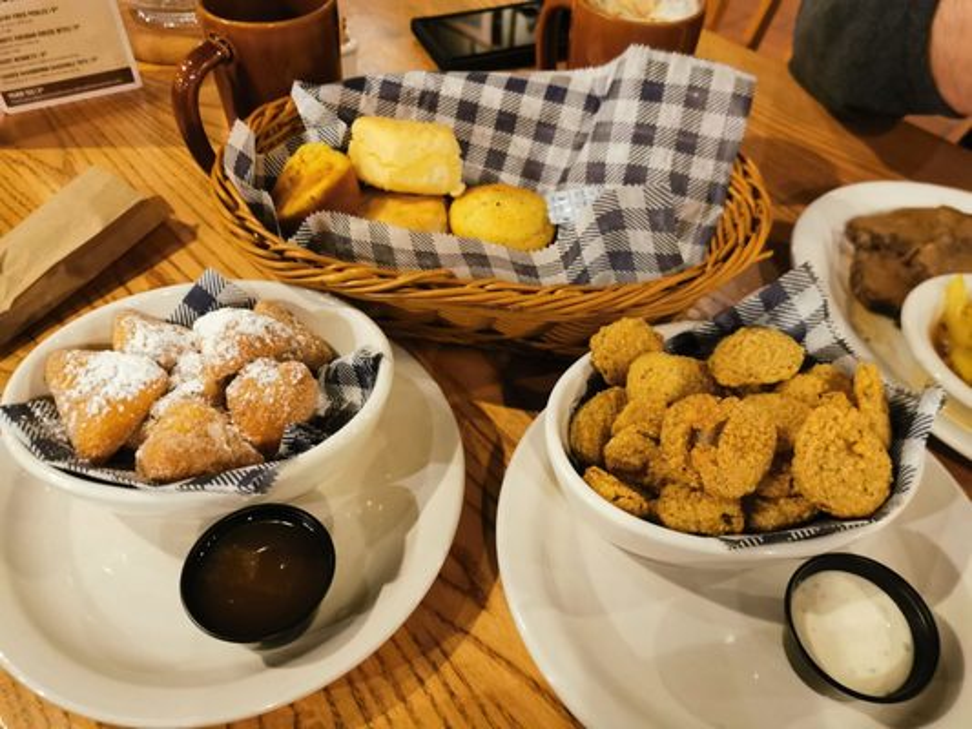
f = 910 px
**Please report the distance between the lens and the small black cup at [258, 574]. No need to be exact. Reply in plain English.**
It's about 14 inches away.

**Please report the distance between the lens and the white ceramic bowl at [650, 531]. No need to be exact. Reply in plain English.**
It's about 13 inches away.

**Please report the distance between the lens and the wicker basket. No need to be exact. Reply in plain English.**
It's about 16 inches away.

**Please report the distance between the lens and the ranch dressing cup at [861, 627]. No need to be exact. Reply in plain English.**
It's about 14 inches away.

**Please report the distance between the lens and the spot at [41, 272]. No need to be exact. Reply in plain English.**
It's about 19 inches away.

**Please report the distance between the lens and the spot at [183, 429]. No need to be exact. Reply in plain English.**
It's about 14 inches away.

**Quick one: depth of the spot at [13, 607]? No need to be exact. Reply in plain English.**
Roughly 14 inches from the viewpoint.

